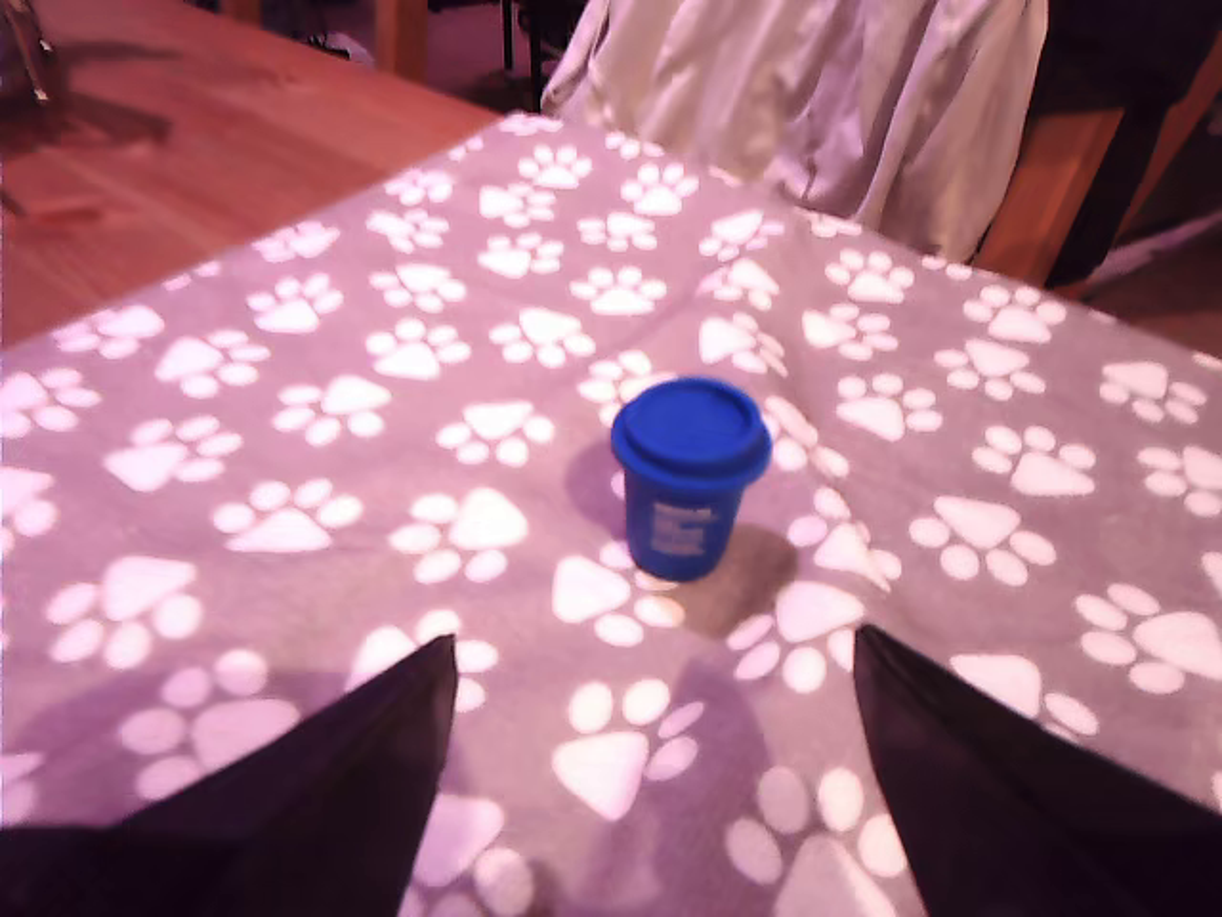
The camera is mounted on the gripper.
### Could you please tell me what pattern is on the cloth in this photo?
The cloth has a pattern of pale paw prints.

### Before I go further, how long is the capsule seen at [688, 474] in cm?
About 4.7 cm.

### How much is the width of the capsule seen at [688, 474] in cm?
About 3.2 cm.

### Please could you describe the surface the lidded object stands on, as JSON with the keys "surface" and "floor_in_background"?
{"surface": "cloth-covered table", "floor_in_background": "reddish-brown, wood-like"}

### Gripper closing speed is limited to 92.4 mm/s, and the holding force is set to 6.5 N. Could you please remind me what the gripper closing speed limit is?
The gripper closing speed is limited to 92.4 mm/s.

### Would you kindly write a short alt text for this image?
A small blue cup-shaped object with a lid stands between two dark gripper fingers on a patterned cloth.

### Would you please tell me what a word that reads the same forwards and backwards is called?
A palindrome

